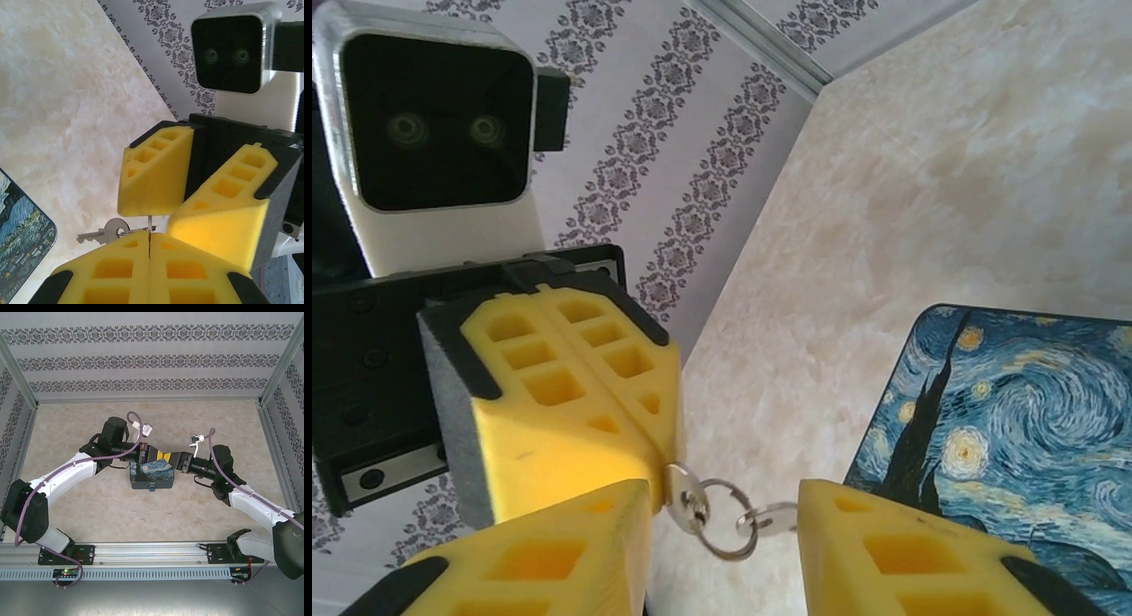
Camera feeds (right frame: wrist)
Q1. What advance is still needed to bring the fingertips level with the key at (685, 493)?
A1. 0.6 centimeters.

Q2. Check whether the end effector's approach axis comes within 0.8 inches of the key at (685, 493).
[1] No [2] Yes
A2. 2

